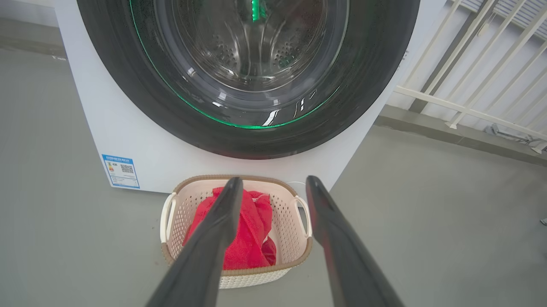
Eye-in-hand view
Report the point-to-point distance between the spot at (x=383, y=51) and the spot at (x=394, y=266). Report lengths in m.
0.645
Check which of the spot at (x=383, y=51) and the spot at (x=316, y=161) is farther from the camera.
spot at (x=316, y=161)
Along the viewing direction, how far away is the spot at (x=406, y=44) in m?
0.321
